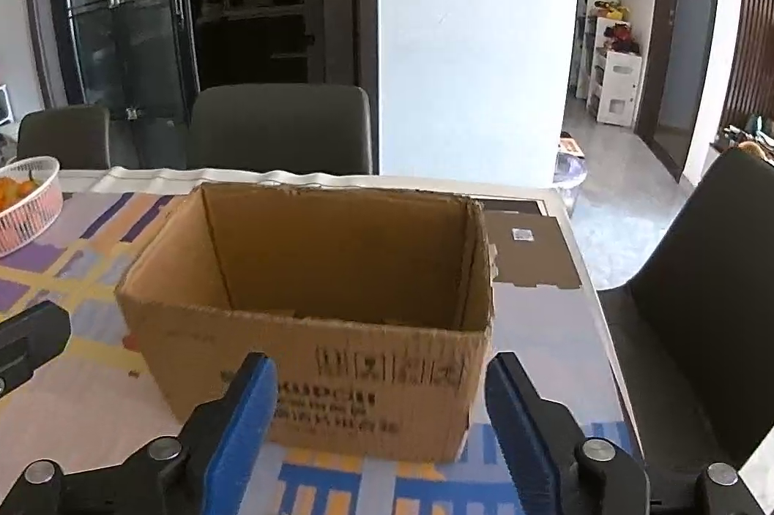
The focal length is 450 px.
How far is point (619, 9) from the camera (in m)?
3.056
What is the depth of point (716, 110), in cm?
188.6
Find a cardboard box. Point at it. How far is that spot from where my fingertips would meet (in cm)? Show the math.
Where the fingertips would meet: at (384, 364), depth ≈ 12.9 cm
Cardboard box: at (364, 292), depth ≈ 40.5 cm
Forward = object depth - fingertip depth = 40.5 - 12.9 = 27.6 cm
Right of the fingertips ≈ -1.6 cm
Down from the fingertips ≈ 1.1 cm
Straight-line distance = √(forward² + right² + down²) = √(27.6² + (-1.6)² + 1.1²) = 27.7 cm
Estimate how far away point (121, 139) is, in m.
1.798
